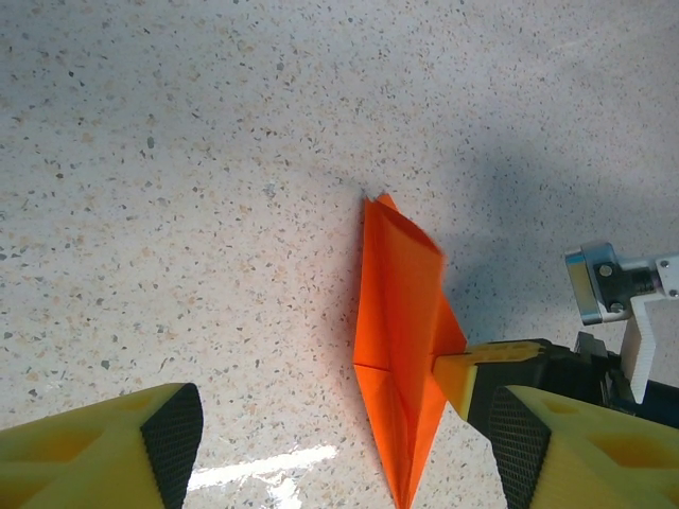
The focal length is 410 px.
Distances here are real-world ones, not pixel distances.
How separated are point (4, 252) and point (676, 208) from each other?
26.04 inches

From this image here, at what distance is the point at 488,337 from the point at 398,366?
111mm

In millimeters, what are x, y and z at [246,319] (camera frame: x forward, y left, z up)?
(222, 50, -35)

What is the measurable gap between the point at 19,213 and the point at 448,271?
251 millimetres

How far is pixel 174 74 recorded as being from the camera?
8.00 inches

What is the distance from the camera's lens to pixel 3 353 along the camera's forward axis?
168 mm

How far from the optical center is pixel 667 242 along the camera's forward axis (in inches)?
19.68

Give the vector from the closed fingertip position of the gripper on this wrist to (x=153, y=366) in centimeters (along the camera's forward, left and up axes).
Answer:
(10.4, 9.1, -2.0)

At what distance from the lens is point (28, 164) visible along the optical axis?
172 millimetres

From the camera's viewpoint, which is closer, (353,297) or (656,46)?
(353,297)

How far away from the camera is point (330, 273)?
0.249 meters

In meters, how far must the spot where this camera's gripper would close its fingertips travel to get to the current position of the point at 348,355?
0.165

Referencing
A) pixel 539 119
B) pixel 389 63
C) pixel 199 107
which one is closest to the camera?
pixel 199 107

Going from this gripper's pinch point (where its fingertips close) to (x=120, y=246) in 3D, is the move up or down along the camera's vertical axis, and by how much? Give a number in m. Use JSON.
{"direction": "up", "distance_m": 0.038}

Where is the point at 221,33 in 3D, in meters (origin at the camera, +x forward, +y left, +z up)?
(0.215, 0.062, 0.116)

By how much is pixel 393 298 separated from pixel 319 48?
0.512 feet

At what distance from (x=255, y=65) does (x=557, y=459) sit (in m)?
0.225

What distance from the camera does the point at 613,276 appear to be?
20.2 centimetres

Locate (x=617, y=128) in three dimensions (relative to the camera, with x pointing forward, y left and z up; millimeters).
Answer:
(436, -297, 134)

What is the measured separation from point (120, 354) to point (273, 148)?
0.426 ft

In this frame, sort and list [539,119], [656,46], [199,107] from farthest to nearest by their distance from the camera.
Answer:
1. [656,46]
2. [539,119]
3. [199,107]

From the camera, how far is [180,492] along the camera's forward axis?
3.34 inches

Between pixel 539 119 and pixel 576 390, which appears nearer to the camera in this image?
pixel 576 390

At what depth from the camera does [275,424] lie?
23.0cm

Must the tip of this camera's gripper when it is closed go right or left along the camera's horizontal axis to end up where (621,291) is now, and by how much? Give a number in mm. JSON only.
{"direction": "right", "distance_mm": 137}

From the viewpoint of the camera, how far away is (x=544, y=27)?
0.368 meters

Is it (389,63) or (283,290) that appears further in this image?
(389,63)
